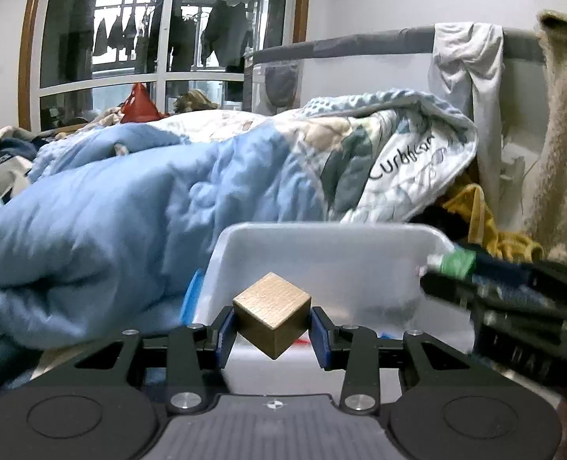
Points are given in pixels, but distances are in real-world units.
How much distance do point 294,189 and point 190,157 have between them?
0.149m

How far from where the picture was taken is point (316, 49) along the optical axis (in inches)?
34.79

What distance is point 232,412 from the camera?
0.054 metres

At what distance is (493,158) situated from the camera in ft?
1.462

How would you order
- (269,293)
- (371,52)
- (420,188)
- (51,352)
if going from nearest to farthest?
(269,293) → (51,352) → (420,188) → (371,52)

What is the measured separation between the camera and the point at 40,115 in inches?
61.49

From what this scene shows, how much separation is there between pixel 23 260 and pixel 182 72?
2.297m

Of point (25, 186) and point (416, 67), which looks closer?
point (25, 186)

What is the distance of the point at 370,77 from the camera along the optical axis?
0.733m

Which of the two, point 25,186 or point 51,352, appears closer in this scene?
point 51,352

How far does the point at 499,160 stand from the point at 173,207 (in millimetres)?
566

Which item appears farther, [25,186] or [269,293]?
[25,186]

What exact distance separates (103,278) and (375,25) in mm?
2012

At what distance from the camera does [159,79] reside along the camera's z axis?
1939 millimetres

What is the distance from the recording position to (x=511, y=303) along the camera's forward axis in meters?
0.105

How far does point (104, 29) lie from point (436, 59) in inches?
95.09

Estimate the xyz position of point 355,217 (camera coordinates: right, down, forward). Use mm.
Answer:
(110, -20, 438)

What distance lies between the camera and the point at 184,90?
233.3cm

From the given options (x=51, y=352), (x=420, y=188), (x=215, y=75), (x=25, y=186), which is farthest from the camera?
(x=215, y=75)

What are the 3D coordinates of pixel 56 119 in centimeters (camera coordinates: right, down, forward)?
(-176.9, -90.7, 169.0)

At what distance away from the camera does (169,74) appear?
1.968m

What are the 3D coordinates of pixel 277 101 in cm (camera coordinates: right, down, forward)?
(-2.1, -54.8, 117.8)

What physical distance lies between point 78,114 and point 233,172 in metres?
2.283
